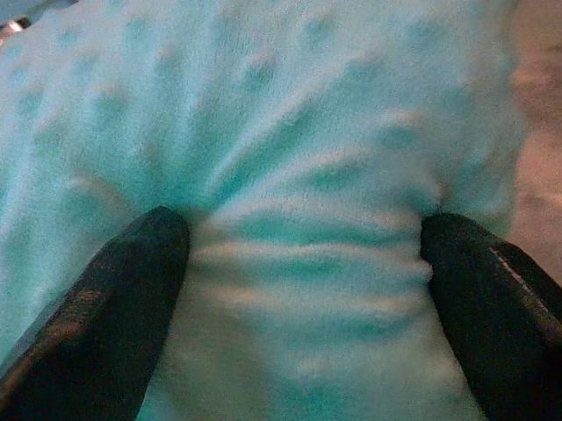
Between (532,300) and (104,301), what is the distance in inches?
2.94

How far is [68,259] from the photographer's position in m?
0.088

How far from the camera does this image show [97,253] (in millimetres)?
73

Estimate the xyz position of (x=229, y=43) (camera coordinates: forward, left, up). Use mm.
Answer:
(95, 14, 44)

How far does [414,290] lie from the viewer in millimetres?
83

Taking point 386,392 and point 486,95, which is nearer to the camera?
point 386,392

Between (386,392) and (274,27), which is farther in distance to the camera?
(274,27)

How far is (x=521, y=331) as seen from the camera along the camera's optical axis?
0.064 metres

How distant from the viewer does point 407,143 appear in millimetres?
87

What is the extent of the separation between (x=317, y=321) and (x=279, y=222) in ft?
0.078

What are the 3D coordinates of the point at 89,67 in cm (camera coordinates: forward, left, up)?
(10.3, 5.6, 4.0)

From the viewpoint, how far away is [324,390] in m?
0.073

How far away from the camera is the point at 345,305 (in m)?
0.077

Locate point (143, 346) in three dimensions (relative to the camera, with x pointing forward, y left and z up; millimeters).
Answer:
(73, 29, -29)

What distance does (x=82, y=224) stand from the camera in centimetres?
9.0

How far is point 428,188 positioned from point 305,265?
0.038 m

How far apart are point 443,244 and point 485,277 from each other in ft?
0.046

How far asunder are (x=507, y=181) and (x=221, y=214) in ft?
0.263

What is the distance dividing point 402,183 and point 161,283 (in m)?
0.061

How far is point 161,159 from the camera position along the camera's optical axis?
0.095 meters
